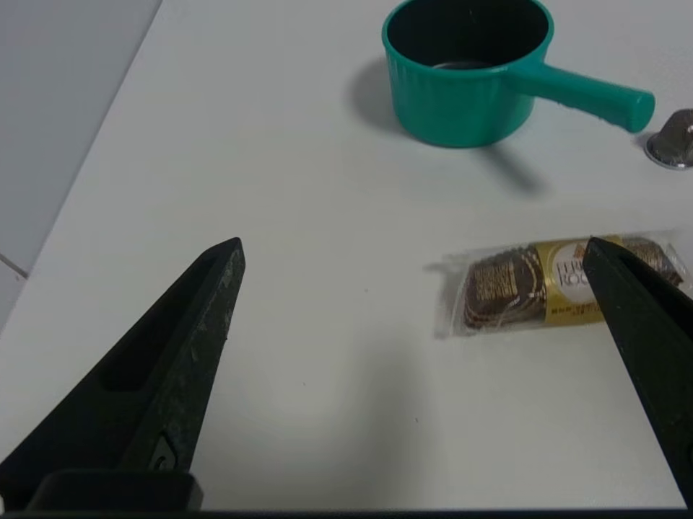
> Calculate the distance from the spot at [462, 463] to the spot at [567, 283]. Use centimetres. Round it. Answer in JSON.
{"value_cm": 10}
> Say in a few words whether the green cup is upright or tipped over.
Upright
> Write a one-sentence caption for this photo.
An open robot gripper hovers over a white table with a green handled cup and a wrapped snack pack.
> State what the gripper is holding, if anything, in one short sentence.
The gripper isn't holding anything.
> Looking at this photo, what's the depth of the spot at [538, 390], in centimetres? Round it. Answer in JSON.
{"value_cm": 22}
